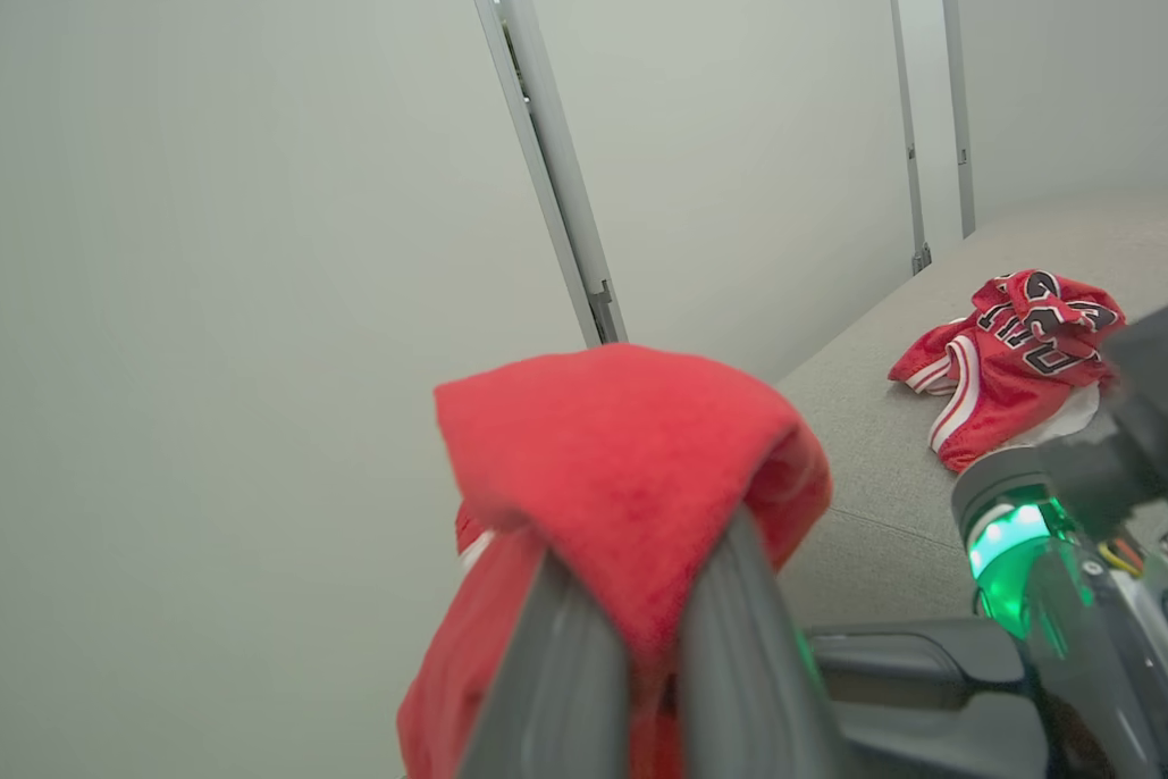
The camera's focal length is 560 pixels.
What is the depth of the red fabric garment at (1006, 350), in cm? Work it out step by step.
Actual span ≈ 11.2 cm
Edge pixels: (973, 302), (1051, 415)
Span in the image = √((1051 - 973)² + (415 - 302)²) = 137 px
Depth = focal length × actual span / span in the image = 560 × 11.2 / 137 = 45.8 cm
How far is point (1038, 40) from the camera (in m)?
1.078
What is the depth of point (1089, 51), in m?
1.023
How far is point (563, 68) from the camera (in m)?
0.706
